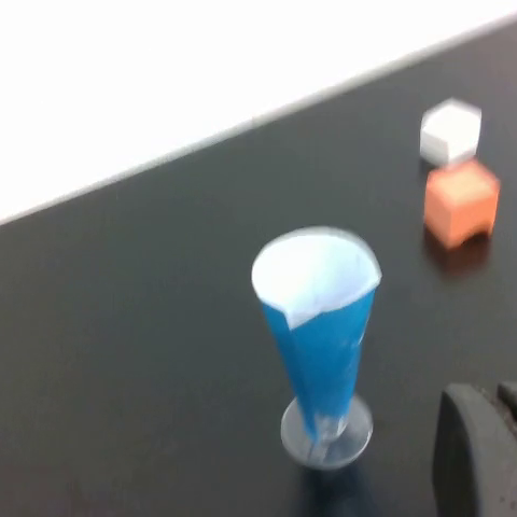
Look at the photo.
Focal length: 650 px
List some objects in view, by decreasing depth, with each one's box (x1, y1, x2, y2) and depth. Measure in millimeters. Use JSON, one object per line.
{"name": "white cube", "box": [420, 99, 481, 167], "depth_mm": 577}
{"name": "orange cube", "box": [424, 159, 500, 249], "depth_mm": 486}
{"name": "blue glass", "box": [252, 227, 380, 469], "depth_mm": 338}

